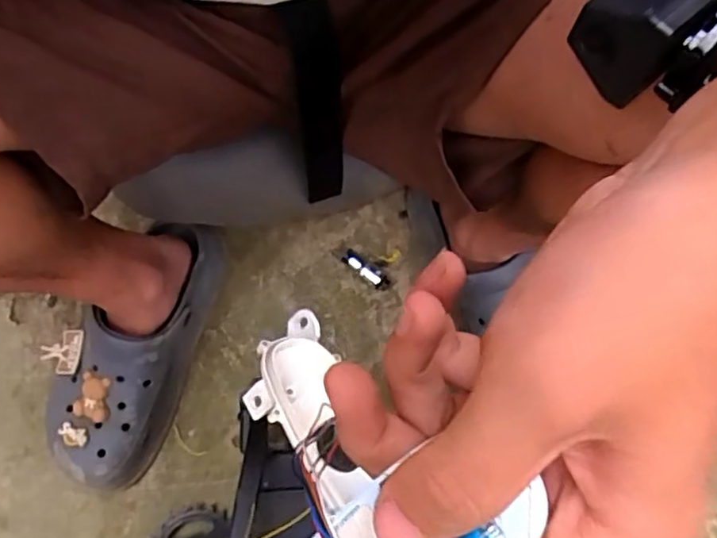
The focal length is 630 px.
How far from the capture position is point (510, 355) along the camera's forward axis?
0.134 m

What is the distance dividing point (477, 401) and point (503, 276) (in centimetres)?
43.6

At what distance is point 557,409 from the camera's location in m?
0.127

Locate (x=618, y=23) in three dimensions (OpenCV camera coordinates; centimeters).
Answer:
(8.0, -7.5, 19.1)

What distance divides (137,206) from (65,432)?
0.710ft

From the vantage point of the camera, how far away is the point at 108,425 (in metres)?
0.575

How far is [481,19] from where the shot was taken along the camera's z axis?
0.346 metres

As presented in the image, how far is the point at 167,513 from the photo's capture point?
602mm

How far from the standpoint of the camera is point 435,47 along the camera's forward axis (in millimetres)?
382

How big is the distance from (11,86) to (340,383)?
0.270m

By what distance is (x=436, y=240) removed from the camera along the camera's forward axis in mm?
641

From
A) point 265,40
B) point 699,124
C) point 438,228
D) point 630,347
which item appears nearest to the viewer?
point 630,347

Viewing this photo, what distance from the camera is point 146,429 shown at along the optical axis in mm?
589

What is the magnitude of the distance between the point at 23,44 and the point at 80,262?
0.588ft

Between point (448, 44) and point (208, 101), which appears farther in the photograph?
point (208, 101)

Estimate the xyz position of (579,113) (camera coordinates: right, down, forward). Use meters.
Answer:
(0.105, -0.074, 0.299)

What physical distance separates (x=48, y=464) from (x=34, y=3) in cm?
46.1

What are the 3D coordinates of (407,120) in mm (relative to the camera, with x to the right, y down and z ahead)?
(32, -98, 413)

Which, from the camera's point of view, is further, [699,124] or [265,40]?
[265,40]

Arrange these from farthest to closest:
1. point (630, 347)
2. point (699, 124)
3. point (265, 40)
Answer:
point (265, 40), point (699, 124), point (630, 347)

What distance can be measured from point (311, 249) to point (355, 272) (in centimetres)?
5.3

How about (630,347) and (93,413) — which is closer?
(630,347)

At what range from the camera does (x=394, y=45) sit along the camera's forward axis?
411mm
